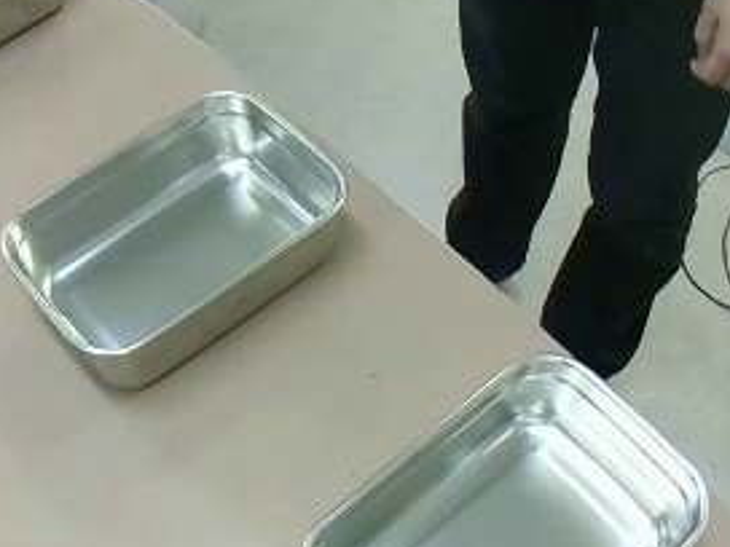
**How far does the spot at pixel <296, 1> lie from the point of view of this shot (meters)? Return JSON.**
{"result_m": 2.20}

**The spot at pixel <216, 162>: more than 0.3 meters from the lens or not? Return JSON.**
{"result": true}

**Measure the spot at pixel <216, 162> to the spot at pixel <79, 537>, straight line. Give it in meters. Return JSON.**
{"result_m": 0.26}

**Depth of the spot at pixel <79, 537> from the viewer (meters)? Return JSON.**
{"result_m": 0.49}

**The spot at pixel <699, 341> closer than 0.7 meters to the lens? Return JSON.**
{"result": false}

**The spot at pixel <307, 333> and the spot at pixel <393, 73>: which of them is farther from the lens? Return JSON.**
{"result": "spot at pixel <393, 73>"}

